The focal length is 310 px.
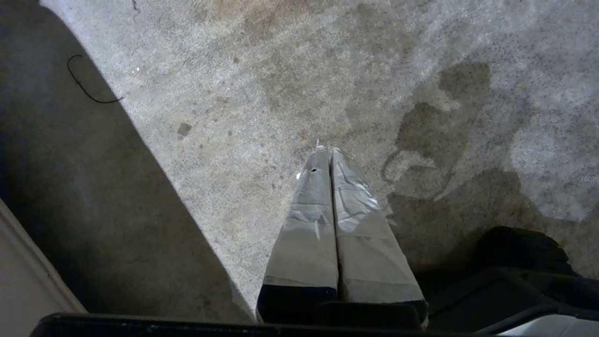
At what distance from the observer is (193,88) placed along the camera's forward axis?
1.536ft

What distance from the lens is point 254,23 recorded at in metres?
0.441

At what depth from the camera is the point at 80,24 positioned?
0.452m

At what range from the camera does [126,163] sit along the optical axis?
500mm

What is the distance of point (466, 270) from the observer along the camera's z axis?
523mm

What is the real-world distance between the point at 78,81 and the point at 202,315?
17.71 inches

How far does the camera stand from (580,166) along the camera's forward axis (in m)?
0.474

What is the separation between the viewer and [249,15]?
43.9 cm

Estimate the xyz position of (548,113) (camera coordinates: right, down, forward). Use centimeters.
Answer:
(37.9, -8.9, 45.6)

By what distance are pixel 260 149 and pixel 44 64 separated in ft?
1.175

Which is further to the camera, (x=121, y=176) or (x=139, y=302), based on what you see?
(x=139, y=302)

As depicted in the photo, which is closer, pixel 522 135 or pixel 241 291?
pixel 522 135

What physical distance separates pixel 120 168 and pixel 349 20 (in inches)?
17.01

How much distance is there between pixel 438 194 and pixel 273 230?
0.921 ft

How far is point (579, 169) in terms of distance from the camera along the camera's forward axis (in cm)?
47.5

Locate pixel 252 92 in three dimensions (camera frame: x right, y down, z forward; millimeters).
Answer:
(-72, -123, 465)

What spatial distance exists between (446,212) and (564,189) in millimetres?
189

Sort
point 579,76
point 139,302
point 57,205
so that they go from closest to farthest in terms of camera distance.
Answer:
point 579,76 < point 57,205 < point 139,302

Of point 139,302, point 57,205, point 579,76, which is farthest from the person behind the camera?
point 139,302

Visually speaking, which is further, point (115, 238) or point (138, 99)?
point (115, 238)

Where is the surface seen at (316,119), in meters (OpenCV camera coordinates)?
(0.026, -0.082, 0.471)

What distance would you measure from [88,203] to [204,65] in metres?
0.313

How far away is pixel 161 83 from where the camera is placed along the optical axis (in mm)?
468
